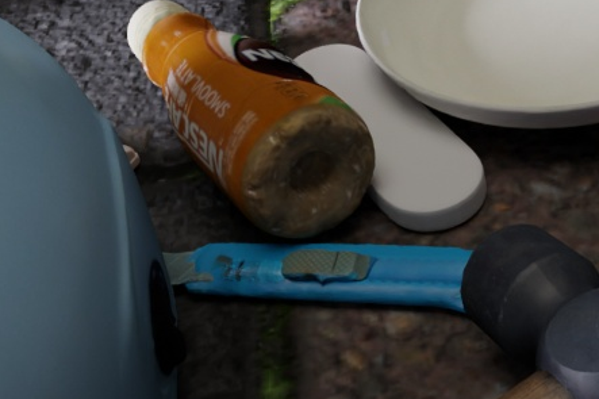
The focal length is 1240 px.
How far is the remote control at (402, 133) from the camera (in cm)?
53.1
